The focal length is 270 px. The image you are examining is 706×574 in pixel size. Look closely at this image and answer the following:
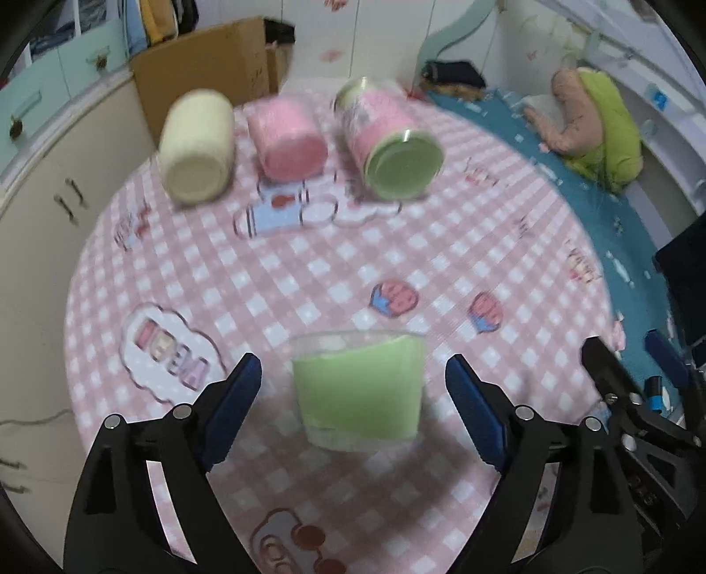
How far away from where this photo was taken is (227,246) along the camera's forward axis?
0.189 m

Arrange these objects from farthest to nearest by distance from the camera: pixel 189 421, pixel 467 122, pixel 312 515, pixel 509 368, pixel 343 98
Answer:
pixel 467 122 → pixel 343 98 → pixel 509 368 → pixel 312 515 → pixel 189 421

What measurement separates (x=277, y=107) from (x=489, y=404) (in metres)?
0.258

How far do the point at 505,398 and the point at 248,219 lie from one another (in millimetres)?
207

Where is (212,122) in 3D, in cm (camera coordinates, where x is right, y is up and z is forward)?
(-12.1, 13.9, 18.0)

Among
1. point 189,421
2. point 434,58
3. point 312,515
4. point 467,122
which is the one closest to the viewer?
point 189,421

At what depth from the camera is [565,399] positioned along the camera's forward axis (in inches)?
5.48

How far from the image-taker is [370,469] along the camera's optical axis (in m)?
0.121

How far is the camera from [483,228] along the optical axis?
0.216 metres

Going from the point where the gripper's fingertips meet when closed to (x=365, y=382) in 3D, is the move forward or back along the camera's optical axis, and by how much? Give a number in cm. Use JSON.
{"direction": "back", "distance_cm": 3.0}

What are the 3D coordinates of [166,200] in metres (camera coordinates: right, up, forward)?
(-0.187, 0.084, 0.215)

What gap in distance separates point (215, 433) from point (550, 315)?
22.8 centimetres

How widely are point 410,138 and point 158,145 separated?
1.147m

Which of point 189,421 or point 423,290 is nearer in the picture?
point 189,421

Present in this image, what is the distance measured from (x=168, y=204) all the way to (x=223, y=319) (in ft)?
0.490

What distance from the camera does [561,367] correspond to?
152 mm

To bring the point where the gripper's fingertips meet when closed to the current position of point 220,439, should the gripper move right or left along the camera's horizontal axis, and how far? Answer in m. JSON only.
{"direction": "left", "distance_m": 0.043}

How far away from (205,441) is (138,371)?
4.88 inches

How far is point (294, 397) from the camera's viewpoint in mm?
139

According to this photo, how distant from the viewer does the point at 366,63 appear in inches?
46.04

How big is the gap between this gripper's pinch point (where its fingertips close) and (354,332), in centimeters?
3.2

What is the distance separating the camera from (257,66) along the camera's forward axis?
722mm

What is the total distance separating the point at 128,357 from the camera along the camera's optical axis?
137mm

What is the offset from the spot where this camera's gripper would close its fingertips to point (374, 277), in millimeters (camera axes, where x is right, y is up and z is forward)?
(14, 39, 52)

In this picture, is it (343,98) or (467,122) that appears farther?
(467,122)

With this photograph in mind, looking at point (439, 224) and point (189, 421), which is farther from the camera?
point (439, 224)

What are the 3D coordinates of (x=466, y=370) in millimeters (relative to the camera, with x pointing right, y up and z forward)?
(46, -35, 99)
